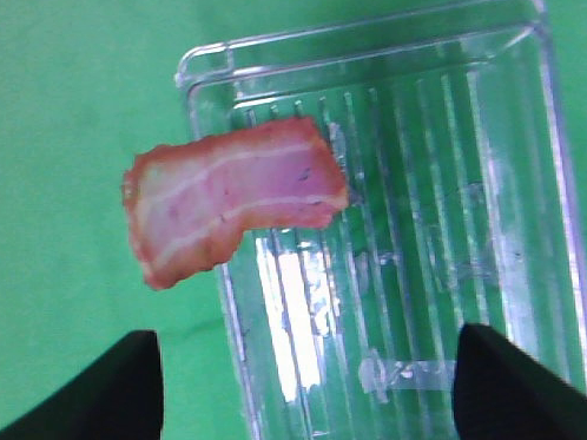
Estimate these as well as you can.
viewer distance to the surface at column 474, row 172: 24.6 centimetres
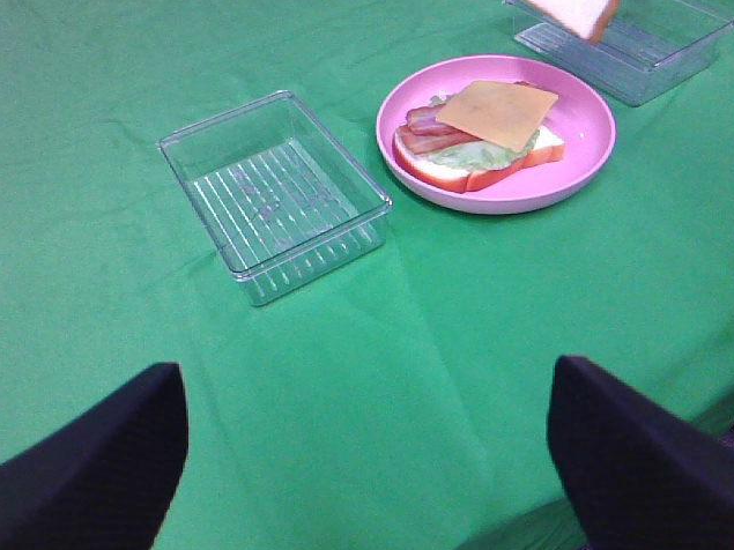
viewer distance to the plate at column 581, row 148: 51.4 centimetres
